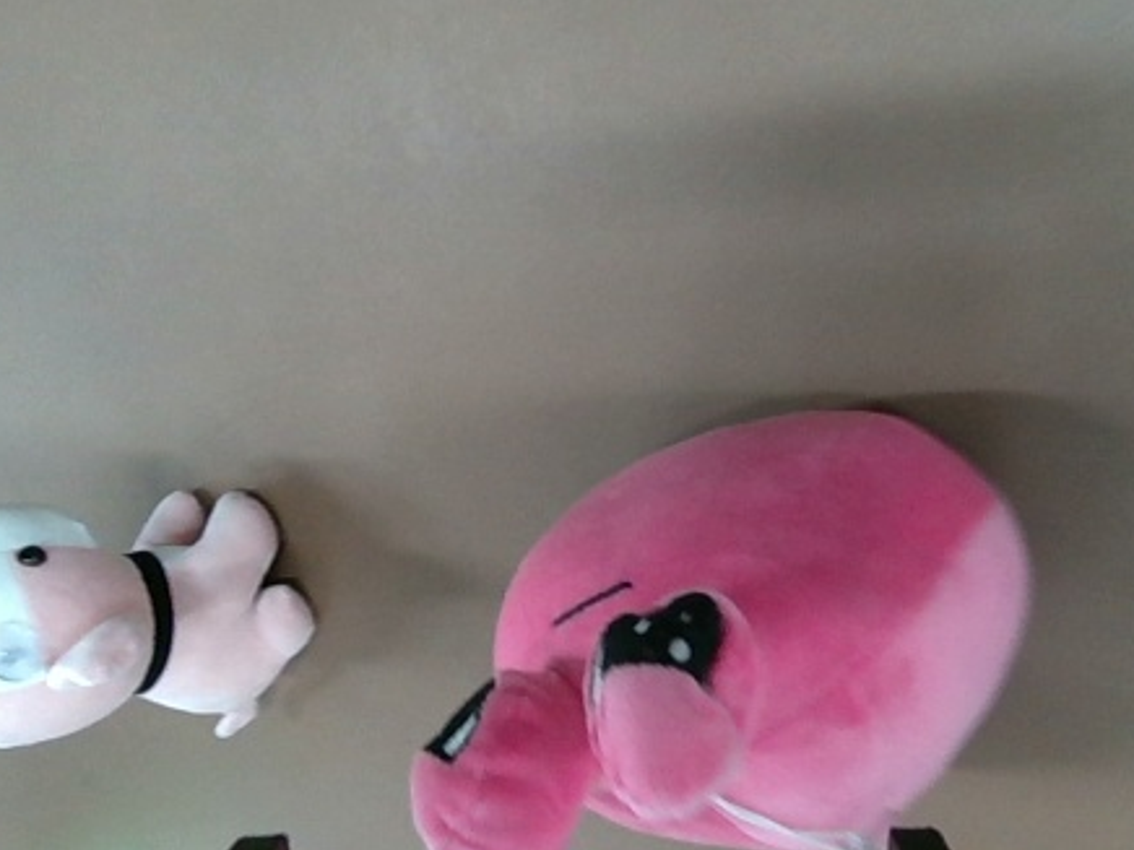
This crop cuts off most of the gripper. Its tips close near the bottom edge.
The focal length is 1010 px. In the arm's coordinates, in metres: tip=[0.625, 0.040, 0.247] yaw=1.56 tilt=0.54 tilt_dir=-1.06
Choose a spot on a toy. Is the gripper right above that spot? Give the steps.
Toy: at (758, 635)
Where the gripper would land: (855, 520)
Offset right in the image ≈ -0.010 m
Offset up in the image ≈ -0.015 m
Image right, in the arm's axes = (cos(yaw), sin(yaw)) = (cos(1.56), sin(1.56)) = (0.011, 1.000)
Image up, in the arm's axes = (-sin(yaw), cos(yaw)) = (-1.000, 0.011)
Move = offset right × image right + offset up × image up = -0.010 × (0.011, 1.000) + (-0.015) × (-1.000, 0.011) = (0.015, -0.010) m
Goal = tip + move = (0.625, 0.040) + (0.015, -0.010) = (0.640, 0.030) m
Length of the move = √(0.015² + (-0.010)²) = 0.018 m
Lined up (within 0.02 m)? 0.018 < 0.02, so yes
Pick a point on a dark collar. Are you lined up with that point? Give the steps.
Dark collar: at (162, 619)
Where the gripper would land: (855, 520)
Offset right in the image ≈ -0.351 m
Offset up in the image ≈ -0.129 m
Image right, in the arm's axes = (cos(yaw), sin(yaw)) = (cos(1.56), sin(1.56)) = (0.011, 1.000)
Image up, in the arm's axes = (-sin(yaw), cos(yaw)) = (-1.000, 0.011)
Move = offset right × image right + offset up × image up = -0.351 × (0.011, 1.000) + (-0.129) × (-1.000, 0.011) = (0.125, -0.352) m
Goal = tip + move = (0.625, 0.040) + (0.125, -0.352) = (0.750, -0.312) m
Length of the move = √(0.125² + (-0.352)²) = 0.374 m
Lined up (within 0.02 m)? 0.374 ≥ 0.02, so no
